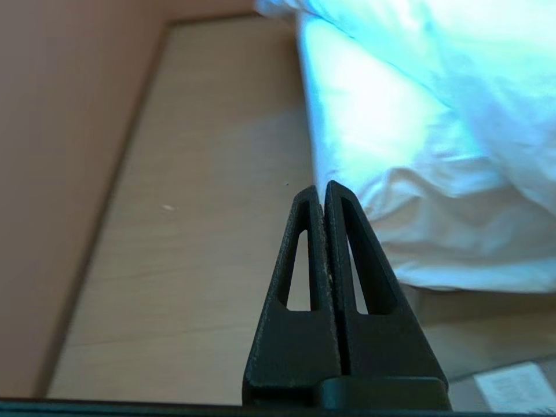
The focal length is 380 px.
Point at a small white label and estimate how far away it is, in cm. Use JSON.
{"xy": [516, 388], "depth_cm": 56.4}
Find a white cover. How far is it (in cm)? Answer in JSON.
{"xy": [469, 238], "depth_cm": 58.3}
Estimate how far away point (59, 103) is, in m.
1.08
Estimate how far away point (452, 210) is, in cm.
54.4
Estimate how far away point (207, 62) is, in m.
2.00
